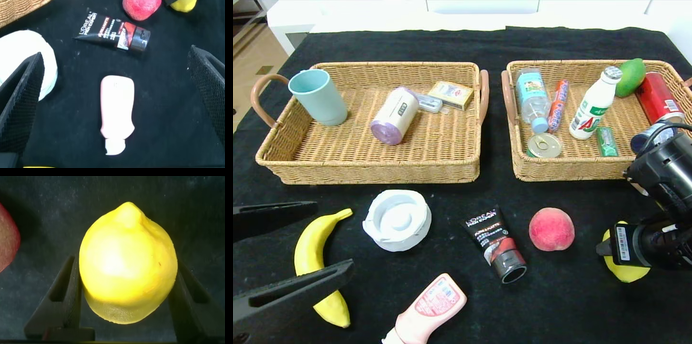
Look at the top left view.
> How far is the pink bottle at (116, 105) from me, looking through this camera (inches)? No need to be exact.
roughly 11 in
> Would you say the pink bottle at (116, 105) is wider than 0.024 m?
yes
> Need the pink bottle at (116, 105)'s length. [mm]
roughly 113 mm
